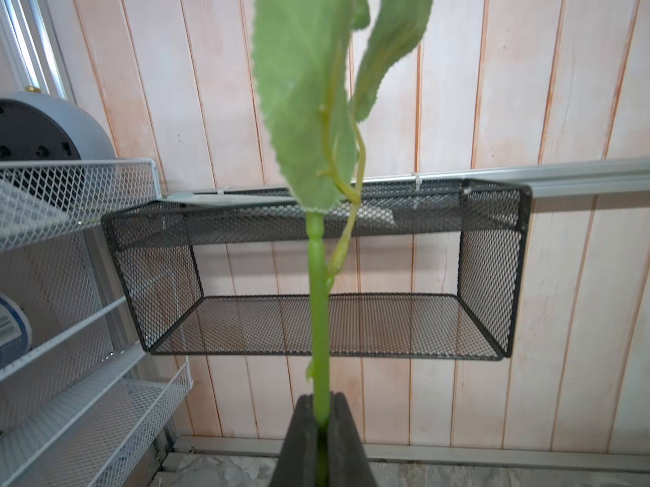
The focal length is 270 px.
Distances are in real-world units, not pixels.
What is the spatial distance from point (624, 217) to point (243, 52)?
1.559 ft

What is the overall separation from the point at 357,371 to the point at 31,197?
398 millimetres

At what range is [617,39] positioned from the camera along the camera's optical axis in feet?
0.93

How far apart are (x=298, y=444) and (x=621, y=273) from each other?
0.46 m

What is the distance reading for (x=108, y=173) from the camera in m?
0.25

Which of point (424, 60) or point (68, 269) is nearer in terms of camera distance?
point (424, 60)

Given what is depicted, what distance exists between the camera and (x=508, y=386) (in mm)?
392

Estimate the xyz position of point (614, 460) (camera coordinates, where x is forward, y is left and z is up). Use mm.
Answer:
(382, -406, -285)

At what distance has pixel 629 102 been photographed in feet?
0.97

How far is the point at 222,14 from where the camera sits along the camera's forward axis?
11.97 inches

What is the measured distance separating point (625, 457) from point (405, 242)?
431mm

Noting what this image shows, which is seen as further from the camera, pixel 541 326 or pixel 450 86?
pixel 541 326

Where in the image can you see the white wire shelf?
(64, 329)

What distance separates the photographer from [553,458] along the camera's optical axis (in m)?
0.39

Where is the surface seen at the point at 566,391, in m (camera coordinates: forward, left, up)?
(0.387, -0.343, -0.197)

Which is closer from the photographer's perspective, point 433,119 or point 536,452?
point 433,119

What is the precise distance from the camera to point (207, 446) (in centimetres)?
44.7

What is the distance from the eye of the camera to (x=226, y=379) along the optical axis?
440 millimetres
